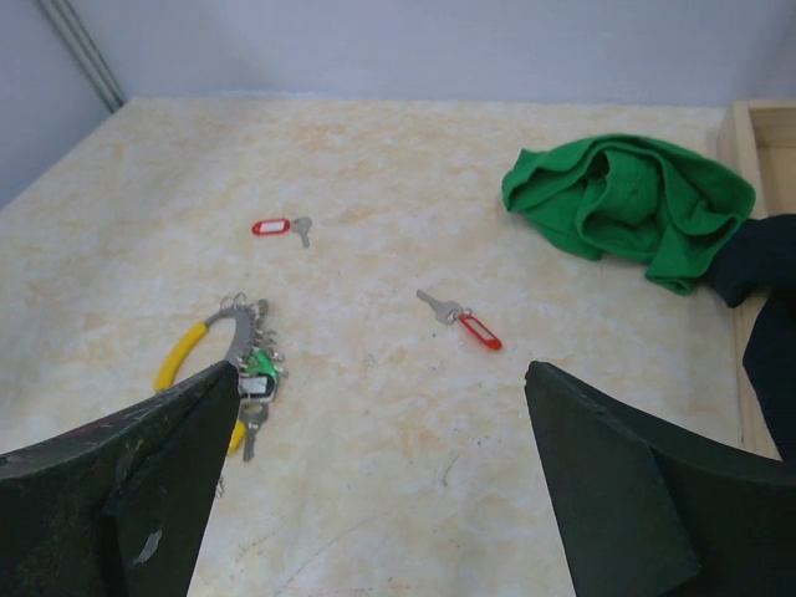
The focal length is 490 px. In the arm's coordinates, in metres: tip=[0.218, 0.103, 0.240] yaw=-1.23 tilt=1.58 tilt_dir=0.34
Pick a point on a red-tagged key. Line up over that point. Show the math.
Red-tagged key: pixel (470, 322)
Spot straight below the gripper: (447, 556)
Gap right in the picture ~ 0.034 m
Gap up in the picture ~ 0.188 m
Picture right, in the arm's axes = (cos(yaw), sin(yaw)) = (cos(-1.23), sin(-1.23)) = (0.334, -0.942)
Picture up, in the arm's axes = (-sin(yaw), cos(yaw)) = (0.942, 0.334)
Move = gap right * picture right + gap up * picture up = 0.034 * (0.334, -0.942) + 0.188 * (0.942, 0.334) = (0.188, 0.031) m
Goal = tip + move = (0.218, 0.103) + (0.188, 0.031) = (0.406, 0.134) m
Length of the move = sqrt(0.188**2 + 0.031**2) = 0.191 m
Lined up before the move (within 0.02 m)? 0.191 >= 0.02, so no
